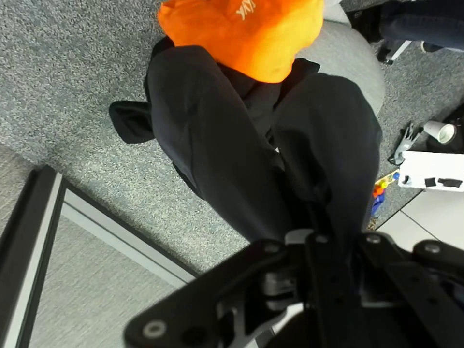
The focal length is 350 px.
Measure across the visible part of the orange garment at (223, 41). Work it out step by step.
Actual size ≈ 20.6 cm
Endpoints: (173, 41), (312, 41)
Size in pixels = 312 - 173 = 139 px
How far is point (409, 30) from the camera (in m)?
0.980
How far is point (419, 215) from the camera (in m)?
1.815
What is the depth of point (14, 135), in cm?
110.8
